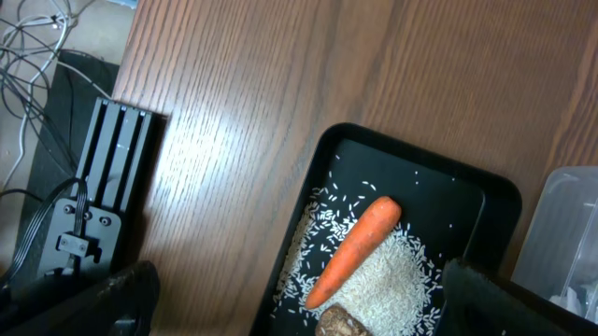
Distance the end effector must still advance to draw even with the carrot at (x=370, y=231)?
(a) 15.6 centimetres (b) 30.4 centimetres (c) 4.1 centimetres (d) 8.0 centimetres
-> a
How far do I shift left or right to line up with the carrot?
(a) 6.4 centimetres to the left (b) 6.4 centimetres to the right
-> b
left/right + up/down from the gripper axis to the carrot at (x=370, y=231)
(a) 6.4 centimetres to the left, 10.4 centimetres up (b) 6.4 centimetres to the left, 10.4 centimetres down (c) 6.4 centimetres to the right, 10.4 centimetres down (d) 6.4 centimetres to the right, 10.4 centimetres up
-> c
